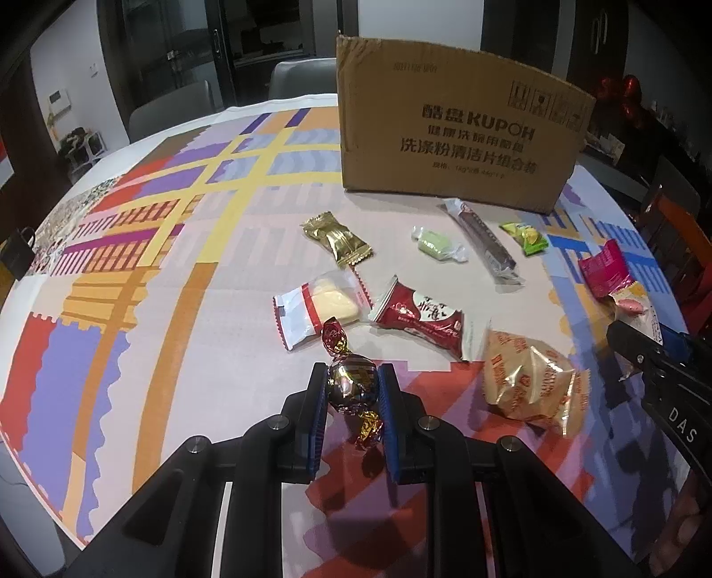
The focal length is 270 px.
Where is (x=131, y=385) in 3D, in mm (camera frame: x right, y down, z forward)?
(-162, 61, 145)

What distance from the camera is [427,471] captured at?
0.202ft

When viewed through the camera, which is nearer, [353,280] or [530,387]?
[530,387]

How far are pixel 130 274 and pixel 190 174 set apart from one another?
19.1cm

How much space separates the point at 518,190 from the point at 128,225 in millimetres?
463

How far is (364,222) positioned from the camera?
228 millimetres

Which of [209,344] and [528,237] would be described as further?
[528,237]

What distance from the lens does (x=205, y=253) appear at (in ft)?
0.71

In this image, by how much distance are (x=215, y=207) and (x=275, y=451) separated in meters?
0.27

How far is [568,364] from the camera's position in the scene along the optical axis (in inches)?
4.25

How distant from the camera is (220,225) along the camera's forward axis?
236mm

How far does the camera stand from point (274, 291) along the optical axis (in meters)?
0.19

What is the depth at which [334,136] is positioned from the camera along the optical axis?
0.35 m

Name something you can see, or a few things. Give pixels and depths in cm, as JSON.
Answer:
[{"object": "gold candy", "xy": [336, 237], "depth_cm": 20.7}, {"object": "pale green candy", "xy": [438, 245], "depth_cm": 19.7}, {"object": "red packet", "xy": [418, 318], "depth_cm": 15.2}, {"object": "brown cardboard box", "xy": [453, 129], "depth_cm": 18.2}, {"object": "patterned cloth", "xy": [155, 248], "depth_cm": 22.6}, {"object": "white-and-red packet", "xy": [318, 306], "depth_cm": 16.7}]

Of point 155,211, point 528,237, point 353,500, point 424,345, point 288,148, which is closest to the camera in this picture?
point 353,500

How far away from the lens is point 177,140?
0.45 m

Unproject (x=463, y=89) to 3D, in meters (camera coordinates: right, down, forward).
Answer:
(0.085, -0.164, 0.150)

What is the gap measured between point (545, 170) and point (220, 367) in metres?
0.32
